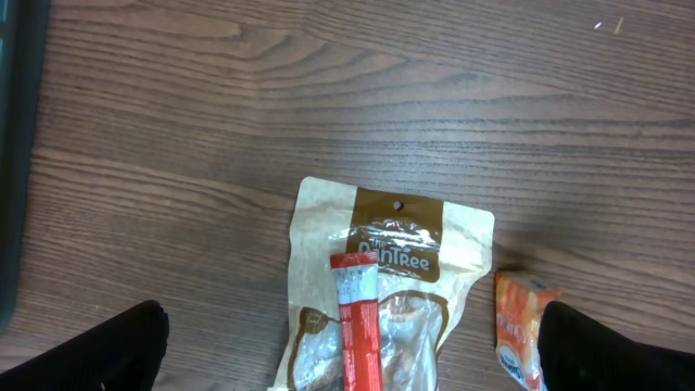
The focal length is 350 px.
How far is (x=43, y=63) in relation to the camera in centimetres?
26.8

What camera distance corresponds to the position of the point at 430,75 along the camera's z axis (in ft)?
0.90

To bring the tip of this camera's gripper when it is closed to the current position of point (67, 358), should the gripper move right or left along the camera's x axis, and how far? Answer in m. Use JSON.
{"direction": "left", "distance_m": 0.051}

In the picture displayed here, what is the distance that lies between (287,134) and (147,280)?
0.533 ft

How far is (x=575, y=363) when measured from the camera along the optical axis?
74 millimetres

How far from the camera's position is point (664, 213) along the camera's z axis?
28.5 centimetres

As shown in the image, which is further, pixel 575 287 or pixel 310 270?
pixel 575 287

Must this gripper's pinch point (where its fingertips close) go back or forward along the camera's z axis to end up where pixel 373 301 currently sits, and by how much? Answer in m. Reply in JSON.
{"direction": "forward", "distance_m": 0.156}

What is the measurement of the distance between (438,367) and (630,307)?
167 millimetres

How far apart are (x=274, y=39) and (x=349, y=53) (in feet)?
0.19

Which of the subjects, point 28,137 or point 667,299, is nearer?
point 28,137

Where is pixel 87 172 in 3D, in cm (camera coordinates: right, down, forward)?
(-20.6, -1.9, 27.4)

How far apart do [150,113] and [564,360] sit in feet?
0.98

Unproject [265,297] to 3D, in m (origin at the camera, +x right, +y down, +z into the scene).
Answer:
(-0.067, 0.081, 0.283)

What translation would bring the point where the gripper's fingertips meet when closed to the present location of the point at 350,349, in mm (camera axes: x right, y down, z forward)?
(1, 73, 152)

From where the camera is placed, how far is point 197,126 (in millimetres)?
273

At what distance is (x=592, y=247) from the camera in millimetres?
285

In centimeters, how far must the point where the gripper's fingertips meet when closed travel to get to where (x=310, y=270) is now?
17.2

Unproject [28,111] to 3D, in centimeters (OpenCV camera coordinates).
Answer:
(-24.5, -6.5, 26.6)

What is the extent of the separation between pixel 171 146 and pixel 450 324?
0.851 ft

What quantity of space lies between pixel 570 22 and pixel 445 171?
0.502ft

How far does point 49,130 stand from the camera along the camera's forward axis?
0.27 metres

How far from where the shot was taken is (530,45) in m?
0.28

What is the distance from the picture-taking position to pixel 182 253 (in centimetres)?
27.9

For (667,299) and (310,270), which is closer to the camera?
(310,270)
